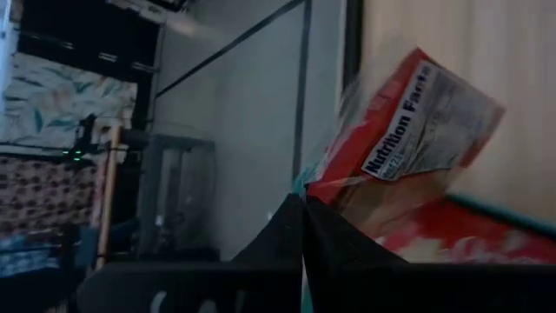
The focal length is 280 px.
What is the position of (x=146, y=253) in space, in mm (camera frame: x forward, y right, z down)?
(2113, -1012, 710)

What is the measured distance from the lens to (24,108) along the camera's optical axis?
2983mm

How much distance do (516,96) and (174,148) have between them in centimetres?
261.5

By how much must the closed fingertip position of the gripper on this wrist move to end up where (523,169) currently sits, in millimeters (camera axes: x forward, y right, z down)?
(124, 195, -10)

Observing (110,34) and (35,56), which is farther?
(110,34)

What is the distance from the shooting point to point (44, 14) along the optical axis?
10.276ft

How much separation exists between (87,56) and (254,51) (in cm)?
246.9

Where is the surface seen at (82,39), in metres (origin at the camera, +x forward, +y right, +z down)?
(3.366, -2.388, -1.451)

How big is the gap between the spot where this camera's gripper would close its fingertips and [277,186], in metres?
1.665

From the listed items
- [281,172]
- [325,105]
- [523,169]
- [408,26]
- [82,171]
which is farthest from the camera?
[82,171]

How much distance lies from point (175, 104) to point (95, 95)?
0.976m

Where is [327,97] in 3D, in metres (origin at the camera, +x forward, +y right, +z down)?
(1.544, 0.262, -0.338)

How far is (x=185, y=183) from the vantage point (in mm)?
2850

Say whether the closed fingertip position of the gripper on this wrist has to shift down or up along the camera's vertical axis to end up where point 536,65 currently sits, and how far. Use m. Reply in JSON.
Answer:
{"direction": "up", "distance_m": 0.099}

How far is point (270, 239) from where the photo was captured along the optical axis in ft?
0.224

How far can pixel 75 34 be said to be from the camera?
331.4cm

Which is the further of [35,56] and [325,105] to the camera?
[35,56]

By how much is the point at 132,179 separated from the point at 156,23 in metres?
2.668

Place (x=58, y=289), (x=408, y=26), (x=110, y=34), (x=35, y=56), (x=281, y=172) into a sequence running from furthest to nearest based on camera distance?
(x=110, y=34), (x=35, y=56), (x=58, y=289), (x=281, y=172), (x=408, y=26)

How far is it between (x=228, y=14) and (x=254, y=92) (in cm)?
111.3

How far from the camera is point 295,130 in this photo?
67.32 inches

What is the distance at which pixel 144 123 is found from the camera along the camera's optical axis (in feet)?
12.448

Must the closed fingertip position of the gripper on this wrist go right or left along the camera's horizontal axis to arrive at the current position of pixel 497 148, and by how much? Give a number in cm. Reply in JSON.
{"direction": "right", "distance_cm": 18.5}

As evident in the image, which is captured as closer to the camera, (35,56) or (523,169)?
(523,169)

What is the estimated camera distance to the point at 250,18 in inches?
92.87

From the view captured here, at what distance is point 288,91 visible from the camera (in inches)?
71.57

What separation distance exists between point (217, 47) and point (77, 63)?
186.3 centimetres
